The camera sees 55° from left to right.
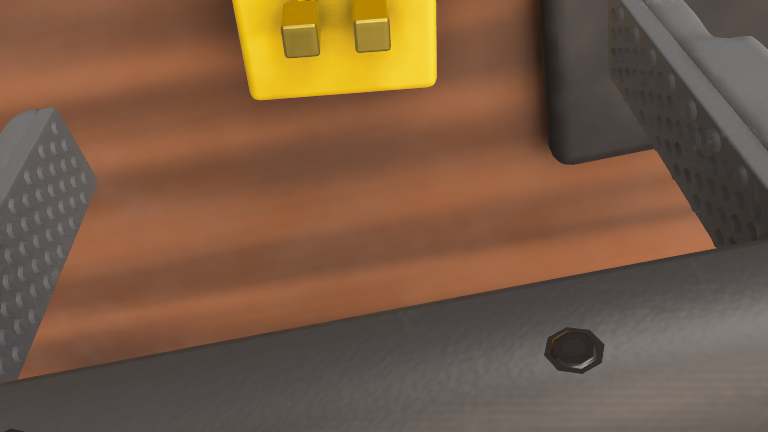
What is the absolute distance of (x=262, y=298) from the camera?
1.105ft

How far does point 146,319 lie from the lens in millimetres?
341

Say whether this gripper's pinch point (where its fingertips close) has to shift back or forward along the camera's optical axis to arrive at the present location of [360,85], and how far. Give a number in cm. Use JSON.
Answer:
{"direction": "forward", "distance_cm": 8.1}

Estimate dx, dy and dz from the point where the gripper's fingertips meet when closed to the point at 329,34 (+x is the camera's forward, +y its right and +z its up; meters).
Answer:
(0.070, -0.006, 0.029)

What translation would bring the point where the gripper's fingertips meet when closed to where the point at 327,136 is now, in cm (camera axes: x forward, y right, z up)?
(13.4, -1.2, 0.5)

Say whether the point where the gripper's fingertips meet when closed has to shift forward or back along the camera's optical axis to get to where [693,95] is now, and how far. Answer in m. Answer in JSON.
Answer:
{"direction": "back", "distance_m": 0.043}

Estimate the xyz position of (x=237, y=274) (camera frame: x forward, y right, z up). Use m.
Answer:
(0.327, -0.065, -0.026)

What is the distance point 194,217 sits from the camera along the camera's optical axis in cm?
30.5

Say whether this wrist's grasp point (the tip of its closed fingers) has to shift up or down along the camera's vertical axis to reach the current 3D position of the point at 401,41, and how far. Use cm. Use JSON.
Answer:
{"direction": "up", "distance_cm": 2.7}

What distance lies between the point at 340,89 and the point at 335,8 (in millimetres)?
27

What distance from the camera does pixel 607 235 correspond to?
325 mm

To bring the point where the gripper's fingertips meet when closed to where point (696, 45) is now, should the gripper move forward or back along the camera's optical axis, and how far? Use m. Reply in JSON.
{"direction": "back", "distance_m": 0.036}

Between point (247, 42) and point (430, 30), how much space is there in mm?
55

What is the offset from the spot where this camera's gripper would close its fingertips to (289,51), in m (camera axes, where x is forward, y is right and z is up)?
(0.054, -0.016, 0.020)

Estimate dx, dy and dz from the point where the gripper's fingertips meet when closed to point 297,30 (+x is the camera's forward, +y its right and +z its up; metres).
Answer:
(0.050, -0.014, 0.025)

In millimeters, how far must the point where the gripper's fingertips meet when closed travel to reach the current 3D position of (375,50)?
60

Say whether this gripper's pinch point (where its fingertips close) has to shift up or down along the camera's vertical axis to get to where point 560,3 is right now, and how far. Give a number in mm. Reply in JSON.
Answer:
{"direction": "up", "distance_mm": 43}

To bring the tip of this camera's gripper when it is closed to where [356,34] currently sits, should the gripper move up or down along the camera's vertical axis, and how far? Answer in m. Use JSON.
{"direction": "up", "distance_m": 0.024}

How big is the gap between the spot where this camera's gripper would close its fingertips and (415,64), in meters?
0.083

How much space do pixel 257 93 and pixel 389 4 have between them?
0.050 meters
